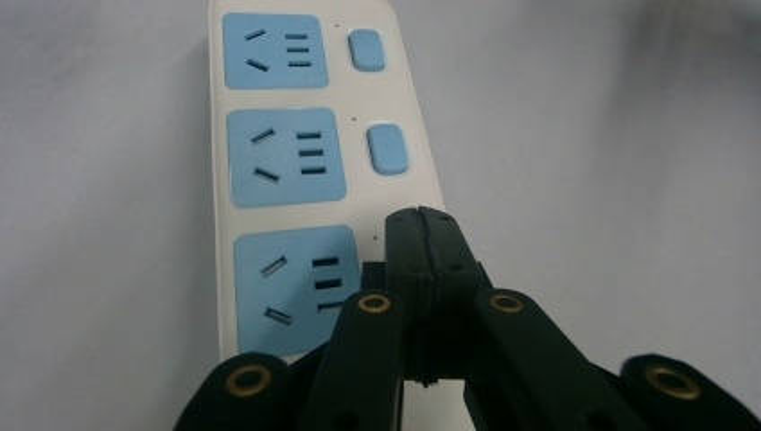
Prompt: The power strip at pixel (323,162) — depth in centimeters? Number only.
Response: 13

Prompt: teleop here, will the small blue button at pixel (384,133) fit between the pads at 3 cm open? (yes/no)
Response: yes

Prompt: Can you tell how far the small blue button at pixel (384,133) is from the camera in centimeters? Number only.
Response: 13

